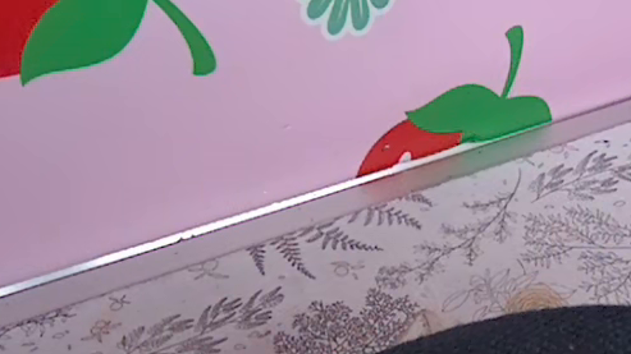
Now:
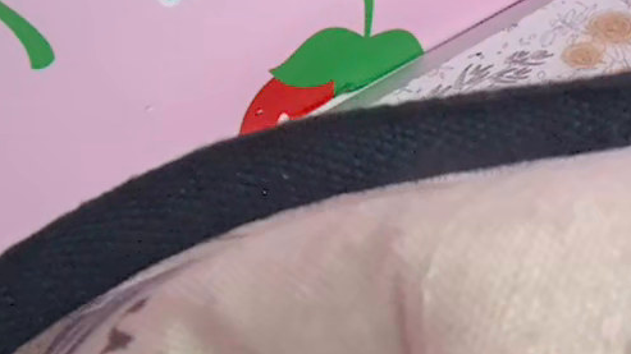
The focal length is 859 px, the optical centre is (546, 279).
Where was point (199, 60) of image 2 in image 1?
[342, 92]
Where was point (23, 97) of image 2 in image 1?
[178, 97]
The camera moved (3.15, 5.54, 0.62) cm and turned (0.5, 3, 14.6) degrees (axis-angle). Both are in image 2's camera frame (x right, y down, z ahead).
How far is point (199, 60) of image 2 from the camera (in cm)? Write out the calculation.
In image 1: (342, 92)
Lens distortion: small, but non-square pixels can throw off triangulation
Estimated depth ≈ 48.5 cm
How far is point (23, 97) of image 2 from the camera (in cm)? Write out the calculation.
In image 1: (178, 97)
Lens distortion: small, but non-square pixels can throw off triangulation
Estimated depth ≈ 43.1 cm
